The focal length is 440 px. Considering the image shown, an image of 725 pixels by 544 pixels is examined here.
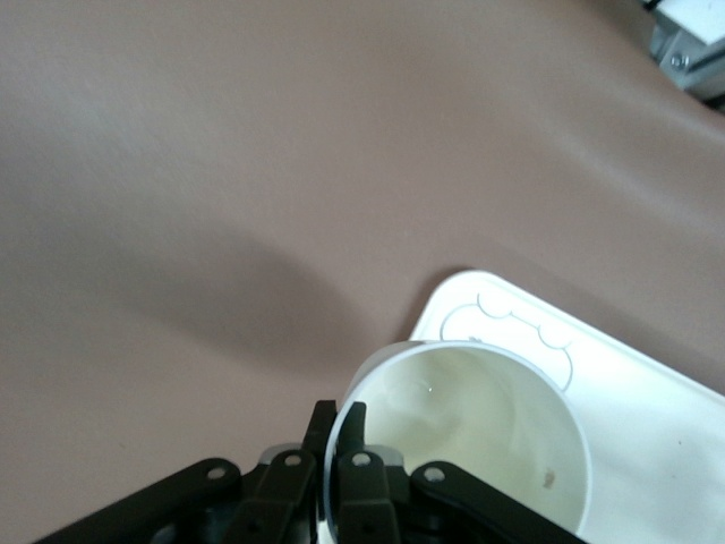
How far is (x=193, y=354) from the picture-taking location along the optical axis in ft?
0.93

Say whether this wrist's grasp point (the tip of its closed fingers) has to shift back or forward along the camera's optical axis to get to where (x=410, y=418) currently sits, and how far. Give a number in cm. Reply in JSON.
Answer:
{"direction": "forward", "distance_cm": 4.5}

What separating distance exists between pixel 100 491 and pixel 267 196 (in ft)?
0.72

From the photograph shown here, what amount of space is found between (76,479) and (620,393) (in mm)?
372

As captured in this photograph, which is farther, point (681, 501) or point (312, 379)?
point (681, 501)

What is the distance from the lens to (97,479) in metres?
0.28

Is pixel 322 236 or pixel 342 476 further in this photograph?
pixel 322 236

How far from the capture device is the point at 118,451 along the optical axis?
0.28 m

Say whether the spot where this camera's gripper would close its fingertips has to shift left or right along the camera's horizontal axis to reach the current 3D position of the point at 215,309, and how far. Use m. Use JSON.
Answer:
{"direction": "left", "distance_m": 0.087}

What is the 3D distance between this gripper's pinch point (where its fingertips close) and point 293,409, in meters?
0.14

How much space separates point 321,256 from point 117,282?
130 millimetres

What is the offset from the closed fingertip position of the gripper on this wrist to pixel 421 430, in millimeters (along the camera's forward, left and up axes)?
(44, -37, -11)

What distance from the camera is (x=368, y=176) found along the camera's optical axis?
0.950ft

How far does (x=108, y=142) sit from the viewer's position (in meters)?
0.27

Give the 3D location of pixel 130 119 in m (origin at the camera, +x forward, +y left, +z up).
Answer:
(0.272, 0.147, 0.098)

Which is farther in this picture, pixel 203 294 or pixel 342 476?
pixel 203 294

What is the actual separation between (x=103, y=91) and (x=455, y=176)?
0.754ft

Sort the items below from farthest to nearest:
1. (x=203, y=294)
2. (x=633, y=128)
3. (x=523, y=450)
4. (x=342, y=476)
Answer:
(x=633, y=128), (x=203, y=294), (x=523, y=450), (x=342, y=476)

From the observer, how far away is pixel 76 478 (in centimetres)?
27.8

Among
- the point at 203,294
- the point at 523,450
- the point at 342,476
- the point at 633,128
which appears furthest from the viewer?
the point at 633,128

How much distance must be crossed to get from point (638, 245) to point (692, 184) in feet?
0.20

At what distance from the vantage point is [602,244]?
30.9 centimetres

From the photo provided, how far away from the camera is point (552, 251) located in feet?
1.00

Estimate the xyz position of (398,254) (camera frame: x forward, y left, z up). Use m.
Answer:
(0.294, -0.021, 0.015)

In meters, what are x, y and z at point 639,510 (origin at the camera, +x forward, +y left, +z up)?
(0.320, -0.201, -0.172)

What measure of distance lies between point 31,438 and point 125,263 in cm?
12.5

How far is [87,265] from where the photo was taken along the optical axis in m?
0.27
